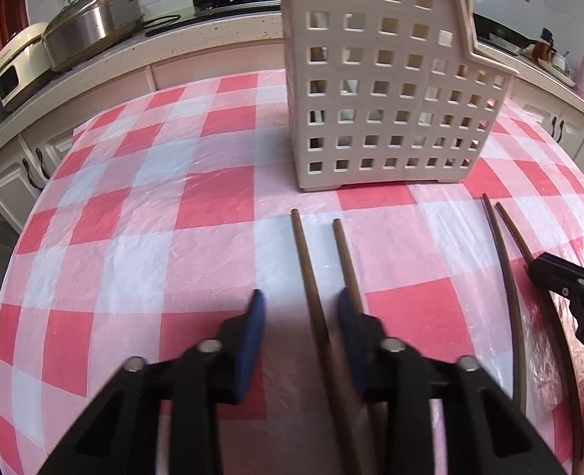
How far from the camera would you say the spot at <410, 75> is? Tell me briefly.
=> Around 107mm.
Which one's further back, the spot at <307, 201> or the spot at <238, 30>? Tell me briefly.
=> The spot at <238, 30>, I'd say.
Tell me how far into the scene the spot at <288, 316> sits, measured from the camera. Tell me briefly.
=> It's roughly 128mm from the lens.
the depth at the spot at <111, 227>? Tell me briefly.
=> Maybe 169mm.
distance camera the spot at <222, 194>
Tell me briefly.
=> Estimated at 181mm.
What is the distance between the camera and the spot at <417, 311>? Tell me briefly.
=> Looks like 124mm.
